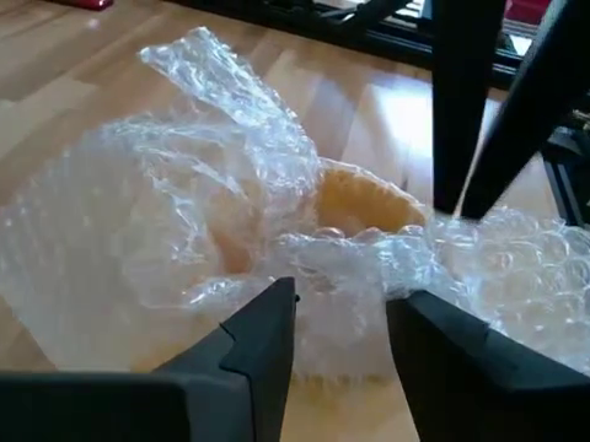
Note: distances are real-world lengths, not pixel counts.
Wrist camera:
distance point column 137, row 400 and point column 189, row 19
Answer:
21.1 inches
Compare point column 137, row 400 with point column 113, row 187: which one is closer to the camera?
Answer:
Point column 137, row 400
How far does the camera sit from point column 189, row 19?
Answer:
19.2 inches
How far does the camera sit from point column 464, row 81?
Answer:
3.0 inches
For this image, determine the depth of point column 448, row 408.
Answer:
2.6 inches
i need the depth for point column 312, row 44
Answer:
19.4 inches
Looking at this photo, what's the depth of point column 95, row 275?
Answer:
5.4 inches
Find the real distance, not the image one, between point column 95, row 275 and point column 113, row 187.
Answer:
1.2 inches
